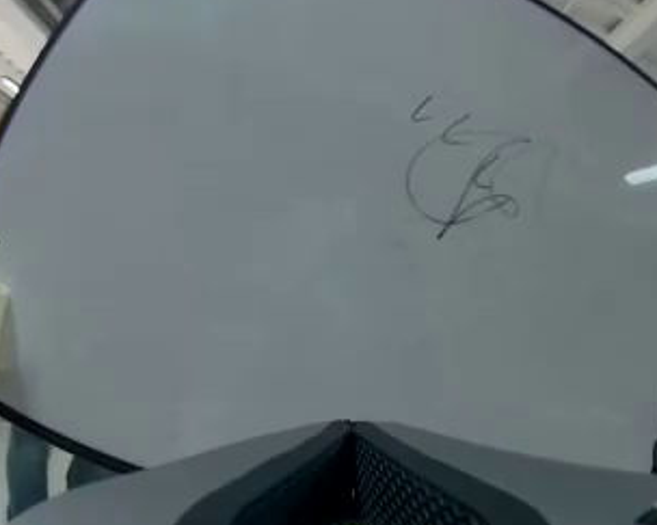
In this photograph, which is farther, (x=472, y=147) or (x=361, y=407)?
(x=472, y=147)

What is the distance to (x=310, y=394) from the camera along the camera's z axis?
344 millimetres

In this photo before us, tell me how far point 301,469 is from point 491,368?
36.9 centimetres

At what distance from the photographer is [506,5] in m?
0.44

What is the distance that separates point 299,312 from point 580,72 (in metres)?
0.64

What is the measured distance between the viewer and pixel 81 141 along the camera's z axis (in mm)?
343

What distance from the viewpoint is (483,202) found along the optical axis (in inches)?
15.32

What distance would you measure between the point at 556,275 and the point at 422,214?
0.22m

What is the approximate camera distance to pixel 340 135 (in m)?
0.38

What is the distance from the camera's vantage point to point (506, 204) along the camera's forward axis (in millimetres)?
393

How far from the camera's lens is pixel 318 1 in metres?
0.40

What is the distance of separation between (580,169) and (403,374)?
42.1 centimetres

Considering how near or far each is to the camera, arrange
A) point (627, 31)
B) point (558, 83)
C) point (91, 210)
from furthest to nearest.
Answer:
point (627, 31) → point (558, 83) → point (91, 210)

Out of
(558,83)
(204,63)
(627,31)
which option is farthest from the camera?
(627,31)

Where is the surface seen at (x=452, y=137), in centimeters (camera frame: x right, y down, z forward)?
(16.2, -16.7, 39.4)

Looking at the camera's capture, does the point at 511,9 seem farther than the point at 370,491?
Yes

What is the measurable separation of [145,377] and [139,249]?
0.14 m

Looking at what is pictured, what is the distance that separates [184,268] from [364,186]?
222mm

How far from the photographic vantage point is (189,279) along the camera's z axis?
34.2 cm

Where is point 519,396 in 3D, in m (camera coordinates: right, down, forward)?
(0.250, 0.180, 0.371)

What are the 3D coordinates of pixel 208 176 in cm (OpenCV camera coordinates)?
(-13.7, -9.8, 35.5)

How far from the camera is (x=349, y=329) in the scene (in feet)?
1.17
